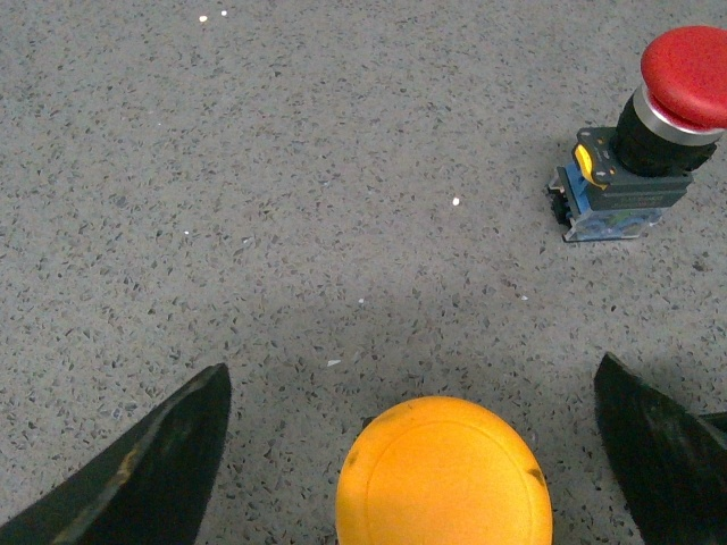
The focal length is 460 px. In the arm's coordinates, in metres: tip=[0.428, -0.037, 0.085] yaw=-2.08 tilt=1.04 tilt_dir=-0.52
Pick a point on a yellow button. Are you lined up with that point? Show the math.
Yellow button: at (443, 475)
Going straight down, the gripper lands at: (384, 420)
Gap right in the picture ≈ 0.004 m
Gap up in the picture ≈ -0.025 m
Picture right, in the arm's axes = (cos(yaw), sin(yaw)) = (cos(-2.08), sin(-2.08)) = (-0.487, -0.873)
Picture up, in the arm's axes = (-sin(yaw), cos(yaw)) = (0.873, -0.487)
Move = gap right · picture right + gap up · picture up = 0.004 · (-0.487, -0.873) + (-0.025) · (0.873, -0.487) = (-0.024, 0.009) m
New position = tip + move = (0.428, -0.037) + (-0.024, 0.009) = (0.404, -0.028) m
Length of the move = √((-0.024)² + 0.009²) = 0.026 m
Lined up (within 0.02 m)? 0.026 ≥ 0.02, so no
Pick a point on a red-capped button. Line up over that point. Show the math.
Red-capped button: at (648, 136)
Going straight down, the gripper lands at: (384, 420)
Gap right in the picture ≈ 0.079 m
Gap up in the picture ≈ 0.077 m
Picture right, in the arm's axes = (cos(yaw), sin(yaw)) = (cos(-2.08), sin(-2.08)) = (-0.487, -0.873)
Picture up, in the arm's axes = (-sin(yaw), cos(yaw)) = (0.873, -0.487)
Move = gap right · picture right + gap up · picture up = 0.079 · (-0.487, -0.873) + 0.077 · (0.873, -0.487) = (0.029, -0.106) m
New position = tip + move = (0.428, -0.037) + (0.029, -0.106) = (0.457, -0.143) m
Length of the move = √(0.029² + (-0.106)²) = 0.110 m
Lined up before the move (within 0.02 m)? 0.110 ≥ 0.02, so no
